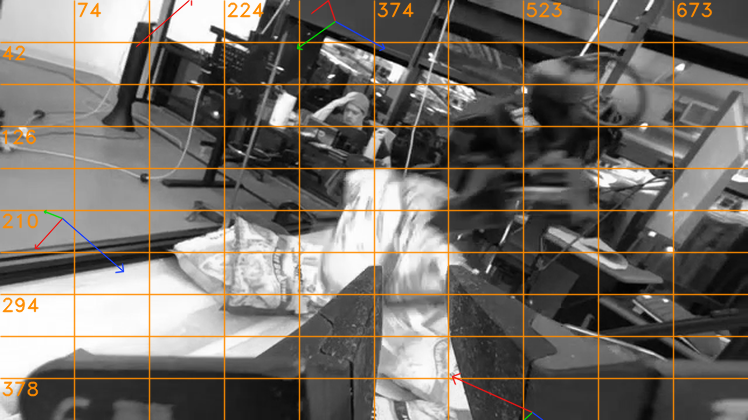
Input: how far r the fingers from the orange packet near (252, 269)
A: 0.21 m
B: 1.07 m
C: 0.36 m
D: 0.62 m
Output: C: 0.36 m
